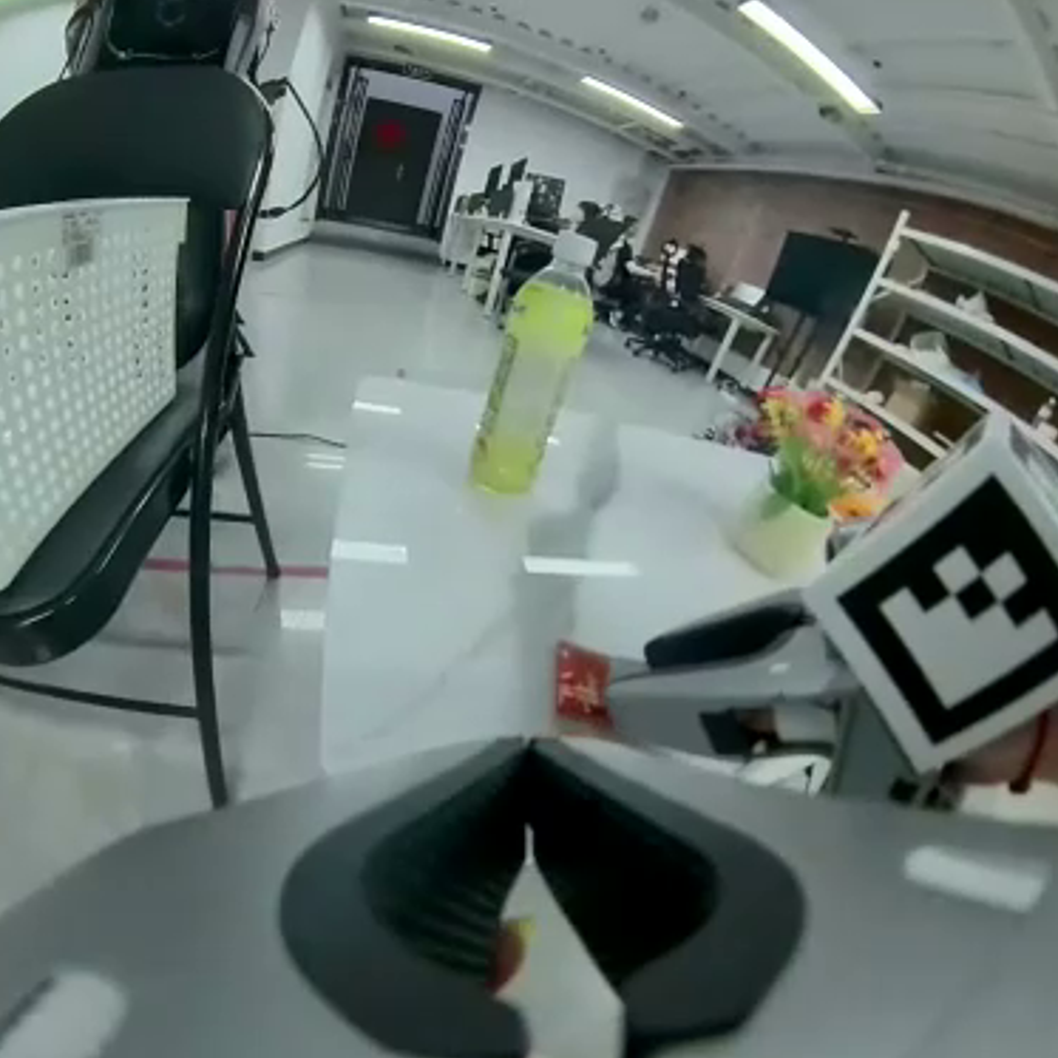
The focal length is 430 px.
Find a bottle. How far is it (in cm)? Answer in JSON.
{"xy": [548, 324], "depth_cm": 28.8}
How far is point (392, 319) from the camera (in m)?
2.40
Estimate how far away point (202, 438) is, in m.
0.36
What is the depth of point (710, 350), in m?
4.49
